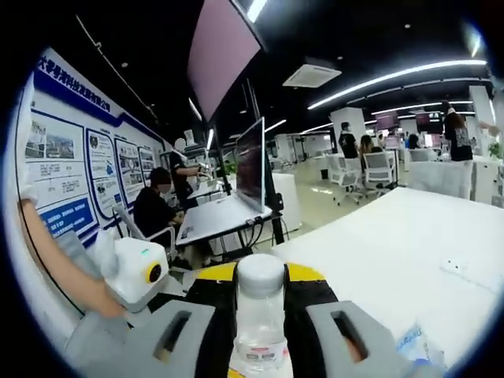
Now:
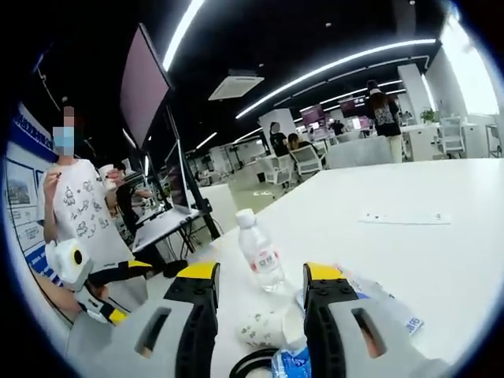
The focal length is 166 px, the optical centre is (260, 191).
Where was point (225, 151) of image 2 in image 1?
[291, 140]
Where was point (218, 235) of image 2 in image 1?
[282, 239]
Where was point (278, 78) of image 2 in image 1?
[355, 75]
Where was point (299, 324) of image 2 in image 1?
out of view
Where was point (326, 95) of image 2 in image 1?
[398, 102]
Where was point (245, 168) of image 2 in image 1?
[309, 160]
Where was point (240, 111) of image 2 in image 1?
[313, 102]
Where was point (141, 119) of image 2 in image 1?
[213, 88]
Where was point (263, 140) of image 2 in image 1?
[331, 136]
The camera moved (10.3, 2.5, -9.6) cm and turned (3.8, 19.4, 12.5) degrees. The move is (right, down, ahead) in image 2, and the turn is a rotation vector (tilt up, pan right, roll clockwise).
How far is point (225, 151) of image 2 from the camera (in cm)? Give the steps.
In image 1: (291, 140)
Lens distortion: small
Without the rotation = (291, 140) rotated by (-3.8, -19.4, -12.5) degrees = (224, 152)
Parallax in x = 224 − 225 = -1 px, too small to triangulate
Estimated depth ≈ 524.0 cm
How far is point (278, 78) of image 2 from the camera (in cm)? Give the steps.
In image 1: (355, 75)
Lens distortion: too large to triangulate
Estimated depth ≈ 334.8 cm
